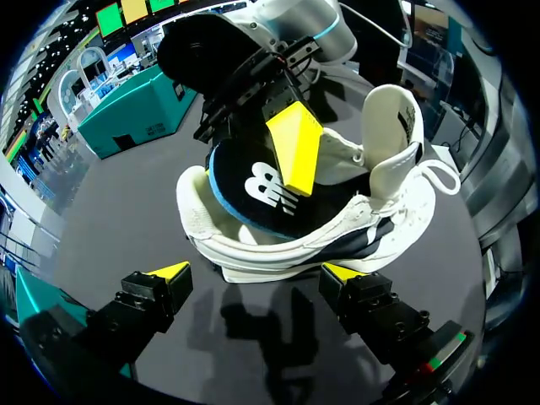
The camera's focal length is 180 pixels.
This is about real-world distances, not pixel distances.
[INFO] the spot at pixel (315, 276) to the spot at pixel (157, 176) straight line: 0.299m
[INFO] the spot at pixel (172, 197) range from camera: 0.254m
[INFO] greater camera distance (the spot at pixel (315, 276), the spot at pixel (304, 125)): the spot at pixel (315, 276)
[INFO] camera-nearest of the spot at pixel (276, 248) and the spot at pixel (157, 176): the spot at pixel (276, 248)
[INFO] depth at the spot at pixel (300, 254): 0.110m
[INFO] the spot at pixel (169, 291) distance to camera: 0.076m
